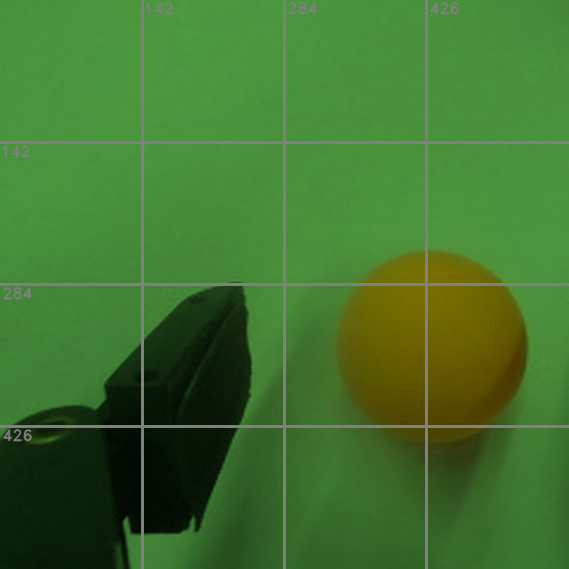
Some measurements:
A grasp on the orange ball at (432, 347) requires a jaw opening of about 4 centimetres.
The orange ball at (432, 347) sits 10 centimetres from the camera.
